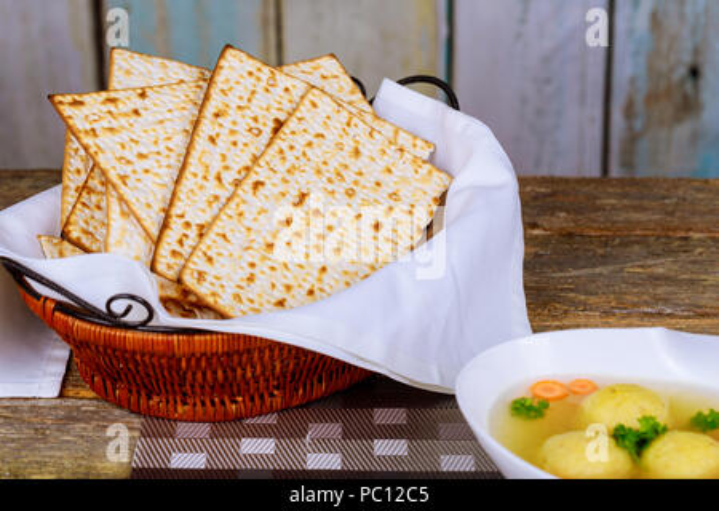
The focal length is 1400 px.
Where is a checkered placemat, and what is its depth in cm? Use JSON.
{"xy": [325, 439], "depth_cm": 113.1}
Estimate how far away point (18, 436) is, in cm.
113.1
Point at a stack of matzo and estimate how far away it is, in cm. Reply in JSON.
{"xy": [237, 181], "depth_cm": 129.5}
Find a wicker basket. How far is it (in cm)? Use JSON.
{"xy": [192, 369], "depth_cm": 111.4}
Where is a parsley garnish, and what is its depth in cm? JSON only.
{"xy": [639, 435], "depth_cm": 98.6}
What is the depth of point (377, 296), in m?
1.128
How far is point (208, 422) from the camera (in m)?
1.159
